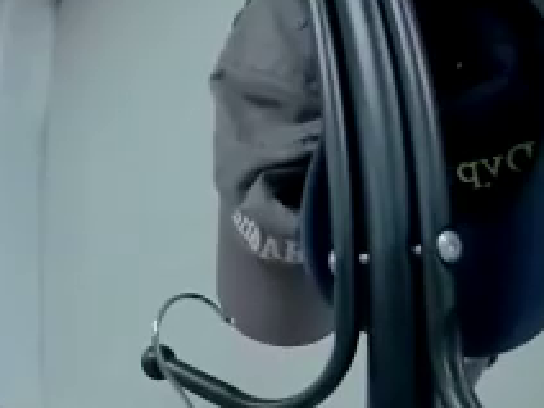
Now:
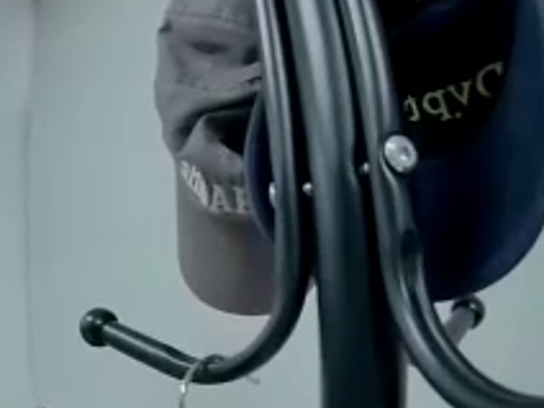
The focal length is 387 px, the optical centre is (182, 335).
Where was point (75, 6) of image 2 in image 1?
[96, 17]
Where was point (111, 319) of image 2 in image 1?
[170, 355]
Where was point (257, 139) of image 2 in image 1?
[313, 201]
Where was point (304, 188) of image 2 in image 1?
[360, 258]
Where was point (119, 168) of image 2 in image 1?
[138, 181]
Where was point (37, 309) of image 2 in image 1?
[50, 317]
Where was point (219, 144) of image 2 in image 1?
[274, 200]
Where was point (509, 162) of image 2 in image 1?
[534, 253]
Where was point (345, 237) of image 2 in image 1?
[395, 304]
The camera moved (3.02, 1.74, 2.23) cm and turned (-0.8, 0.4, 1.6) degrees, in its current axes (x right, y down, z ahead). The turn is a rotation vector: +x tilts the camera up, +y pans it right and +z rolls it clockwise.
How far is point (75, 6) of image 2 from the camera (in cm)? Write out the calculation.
Match in image 1: (96, 17)
Lens distortion: too large to triangulate
Depth ≈ 110.2 cm
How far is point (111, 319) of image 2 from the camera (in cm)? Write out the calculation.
Match in image 1: (170, 355)
Lens distortion: small
Without the rotation = (170, 355) rotated by (0.8, -0.4, -1.6) degrees = (168, 350)
Parallax in x = 168 - 111 = 57 px
Pixels from centre = 168 - 182 = -14 px
Depth = (focal length × move right - pixels from centre × move ahead) / parallax = (387 × 3.02 - (-14) × 2.23) / 57 = (1168.74 - (-31.22)) / 57 = 1199.96 / 57 = 21.1 cm
